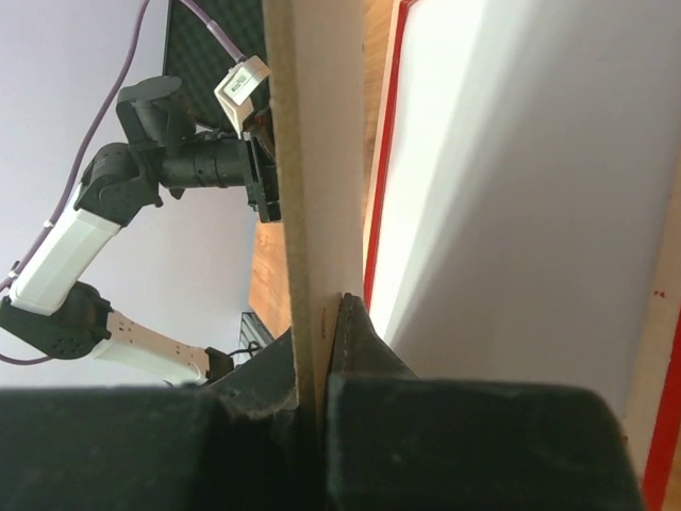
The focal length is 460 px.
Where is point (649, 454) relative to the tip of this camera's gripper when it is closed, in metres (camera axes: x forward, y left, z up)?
(0.077, -0.160, -0.083)

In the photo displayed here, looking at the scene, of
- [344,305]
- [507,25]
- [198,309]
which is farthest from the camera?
[198,309]

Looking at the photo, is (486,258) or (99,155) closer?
(486,258)

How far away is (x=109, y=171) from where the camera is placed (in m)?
0.487

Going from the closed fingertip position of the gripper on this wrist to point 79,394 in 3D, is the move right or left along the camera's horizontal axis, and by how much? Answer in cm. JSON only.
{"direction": "left", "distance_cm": 1.6}

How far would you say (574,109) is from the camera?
0.285m

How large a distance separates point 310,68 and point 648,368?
0.780 ft

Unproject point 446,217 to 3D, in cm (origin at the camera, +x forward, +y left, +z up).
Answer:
(40.2, -9.4, 3.3)

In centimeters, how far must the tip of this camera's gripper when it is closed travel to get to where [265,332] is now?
82.5

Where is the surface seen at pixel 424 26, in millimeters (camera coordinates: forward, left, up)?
(453, -84, 230)

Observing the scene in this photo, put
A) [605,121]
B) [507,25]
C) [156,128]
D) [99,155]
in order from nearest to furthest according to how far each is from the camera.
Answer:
[605,121]
[507,25]
[156,128]
[99,155]

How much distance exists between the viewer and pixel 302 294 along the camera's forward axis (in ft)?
0.266

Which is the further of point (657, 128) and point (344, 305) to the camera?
point (657, 128)

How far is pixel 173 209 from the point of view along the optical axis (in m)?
1.047

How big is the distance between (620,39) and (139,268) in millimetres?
1013

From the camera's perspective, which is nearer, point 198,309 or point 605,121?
point 605,121

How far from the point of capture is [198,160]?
0.499m

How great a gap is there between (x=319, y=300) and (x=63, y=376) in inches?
44.84

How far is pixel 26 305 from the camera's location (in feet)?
1.845

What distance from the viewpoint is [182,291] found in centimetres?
109.0

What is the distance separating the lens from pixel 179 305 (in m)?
1.093

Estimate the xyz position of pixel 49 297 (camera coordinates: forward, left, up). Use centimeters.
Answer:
(56.5, 35.9, -5.2)

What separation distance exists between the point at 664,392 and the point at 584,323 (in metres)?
0.059

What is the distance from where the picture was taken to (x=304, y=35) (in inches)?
2.89

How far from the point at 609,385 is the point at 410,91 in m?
0.335

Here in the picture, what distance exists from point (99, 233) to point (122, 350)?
218 millimetres

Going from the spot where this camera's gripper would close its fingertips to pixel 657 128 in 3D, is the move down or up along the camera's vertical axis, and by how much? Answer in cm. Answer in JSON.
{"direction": "up", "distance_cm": 8.5}
